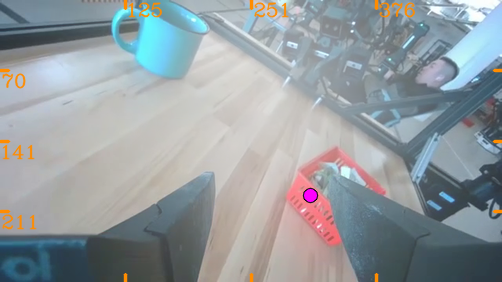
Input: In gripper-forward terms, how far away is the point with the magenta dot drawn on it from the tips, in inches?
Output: roughly 7.7 in
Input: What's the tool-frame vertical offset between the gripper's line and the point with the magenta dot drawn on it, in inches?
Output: down 4.9 in
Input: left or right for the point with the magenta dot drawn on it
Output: right
